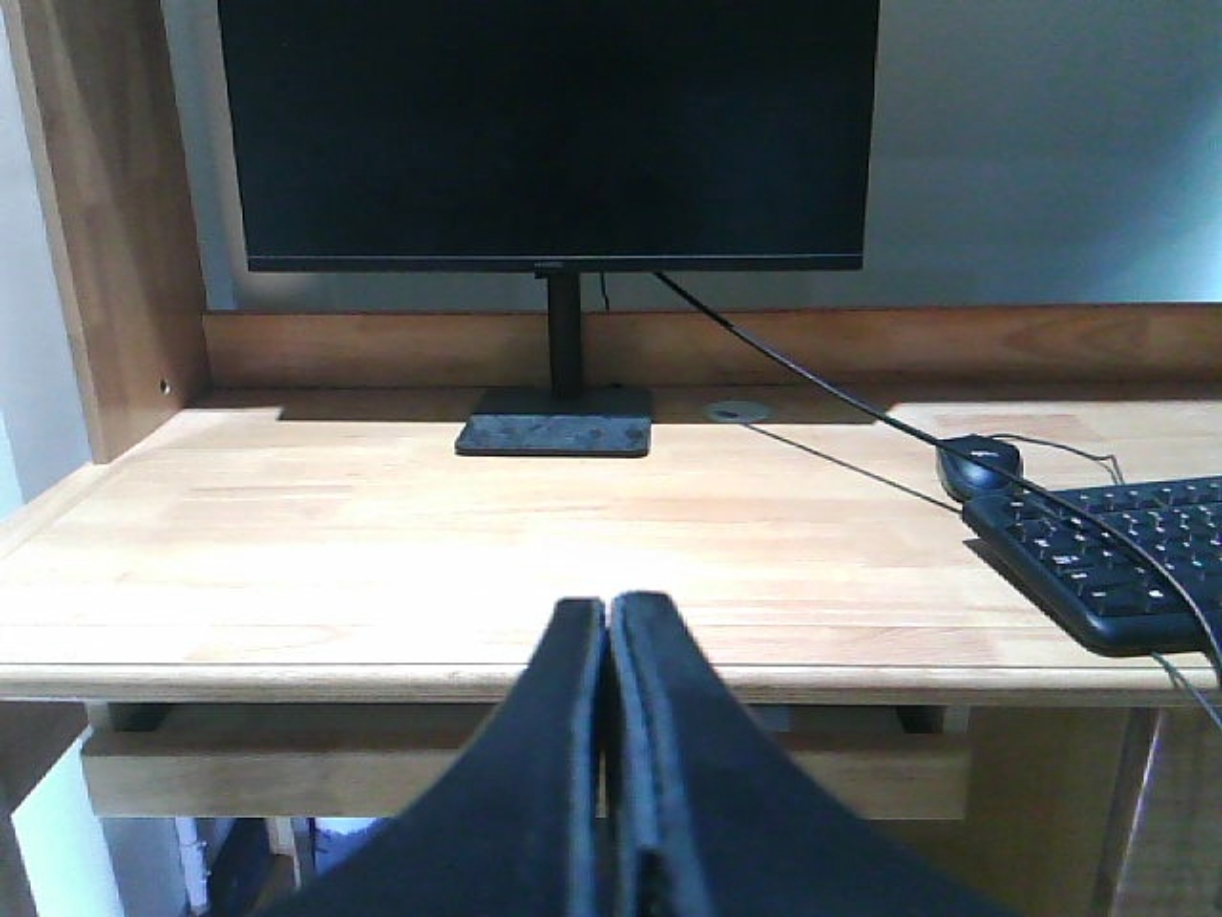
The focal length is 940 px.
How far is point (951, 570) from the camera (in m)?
0.627
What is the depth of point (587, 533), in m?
0.680
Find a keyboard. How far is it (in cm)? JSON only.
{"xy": [1127, 562], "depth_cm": 57.5}
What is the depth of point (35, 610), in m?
0.591
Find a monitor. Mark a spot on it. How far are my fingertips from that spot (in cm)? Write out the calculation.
Where the fingertips would meet: at (616, 666), depth ≈ 12.0 cm
Monitor: at (547, 127), depth ≈ 79.1 cm
Ahead = object depth − fingertip depth = 79.1 − 12.0 = 67.1 cm
Right of the fingertips ≈ -5.7 cm
Down from the fingertips ≈ -28.3 cm
Distance = √(ahead² + right² + down²) = √(67.1² + (-5.7)² + (-28.3)²) = 73.0 cm
